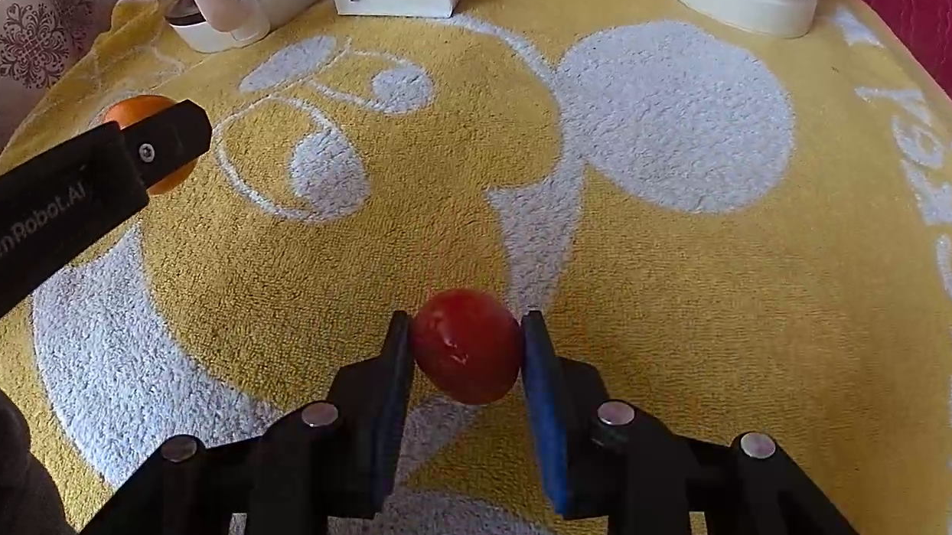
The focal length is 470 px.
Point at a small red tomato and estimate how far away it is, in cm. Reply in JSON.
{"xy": [466, 340], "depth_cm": 10.5}
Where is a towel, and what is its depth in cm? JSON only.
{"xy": [776, 236], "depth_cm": 16.5}
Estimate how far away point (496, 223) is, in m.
0.188
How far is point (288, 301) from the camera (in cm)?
17.5
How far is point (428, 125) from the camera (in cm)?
22.2
